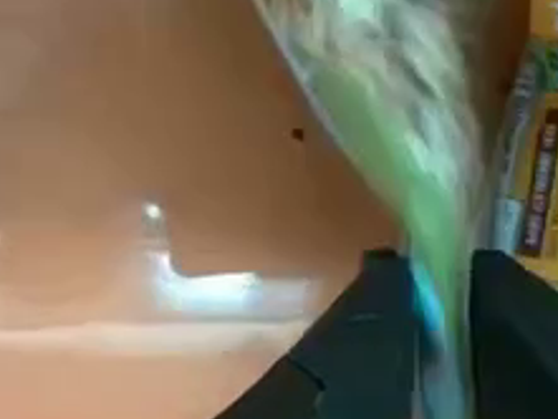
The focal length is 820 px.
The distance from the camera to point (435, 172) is 4.3 in.
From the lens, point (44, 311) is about 6.0 in away.
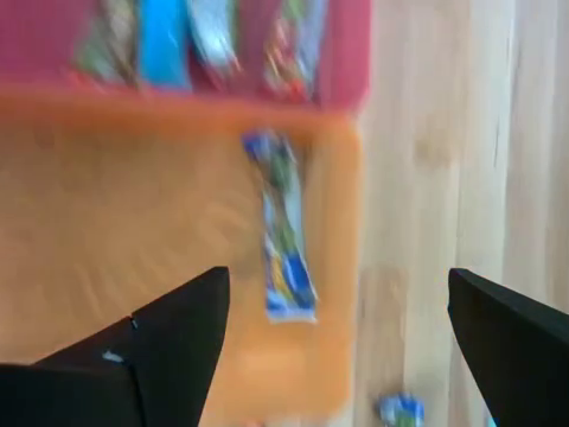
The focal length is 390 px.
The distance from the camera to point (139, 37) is 10.6 in.
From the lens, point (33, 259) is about 10.6 in away.
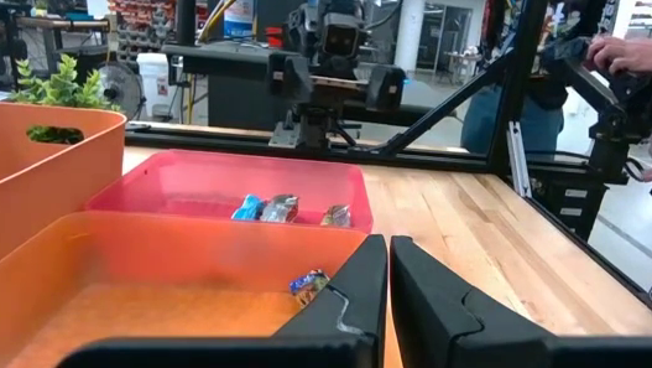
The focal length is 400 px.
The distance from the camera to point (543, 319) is 14.3 in.
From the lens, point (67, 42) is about 151.0 in away.
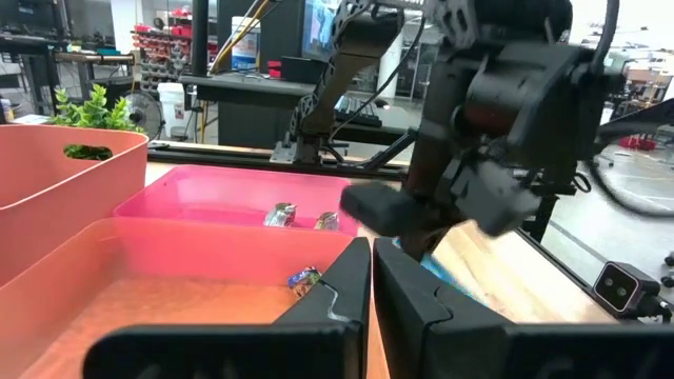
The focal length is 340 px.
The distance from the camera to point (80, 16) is 146.4 in.
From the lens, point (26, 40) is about 102.1 in away.
